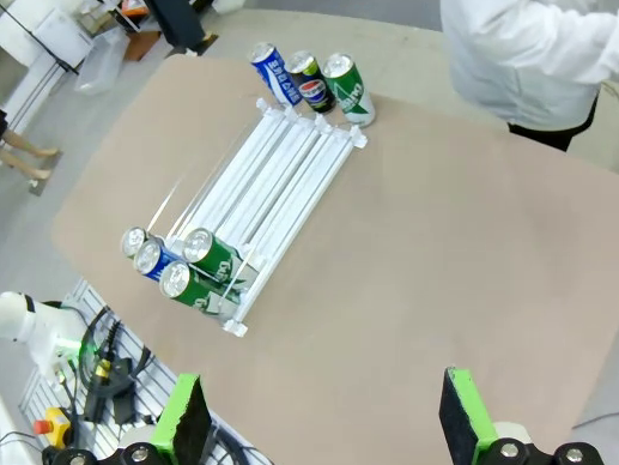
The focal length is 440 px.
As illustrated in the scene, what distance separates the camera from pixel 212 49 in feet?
9.04

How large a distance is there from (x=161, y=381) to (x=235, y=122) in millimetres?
542

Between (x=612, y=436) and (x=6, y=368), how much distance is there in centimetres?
295.9

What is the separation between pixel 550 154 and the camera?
549 mm

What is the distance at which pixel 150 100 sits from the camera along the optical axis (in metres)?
1.08

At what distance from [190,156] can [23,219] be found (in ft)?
8.75

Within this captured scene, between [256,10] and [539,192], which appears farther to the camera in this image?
[256,10]

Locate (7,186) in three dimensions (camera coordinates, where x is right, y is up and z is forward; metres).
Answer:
(-2.750, 0.438, 3.309)

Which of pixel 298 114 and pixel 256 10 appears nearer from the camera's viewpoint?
pixel 298 114

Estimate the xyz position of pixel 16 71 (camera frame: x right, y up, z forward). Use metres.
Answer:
(-2.651, 1.464, 3.129)

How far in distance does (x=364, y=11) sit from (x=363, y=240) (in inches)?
75.06

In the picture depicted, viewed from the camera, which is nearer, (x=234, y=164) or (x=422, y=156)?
(x=422, y=156)

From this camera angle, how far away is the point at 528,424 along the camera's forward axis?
44.1cm

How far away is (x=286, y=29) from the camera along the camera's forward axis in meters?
2.39

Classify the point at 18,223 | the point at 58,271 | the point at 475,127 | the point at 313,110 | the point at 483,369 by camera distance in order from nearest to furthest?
the point at 483,369 → the point at 475,127 → the point at 313,110 → the point at 58,271 → the point at 18,223

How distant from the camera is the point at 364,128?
2.451ft

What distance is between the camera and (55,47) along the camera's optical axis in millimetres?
3158

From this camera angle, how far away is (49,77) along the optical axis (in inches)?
133.88

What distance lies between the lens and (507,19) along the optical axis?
47.3 centimetres

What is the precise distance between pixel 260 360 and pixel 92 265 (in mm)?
559

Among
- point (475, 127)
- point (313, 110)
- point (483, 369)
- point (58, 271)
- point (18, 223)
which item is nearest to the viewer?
point (483, 369)

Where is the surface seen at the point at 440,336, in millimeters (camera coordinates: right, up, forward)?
(172, -136, 548)

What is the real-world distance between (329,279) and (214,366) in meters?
0.27
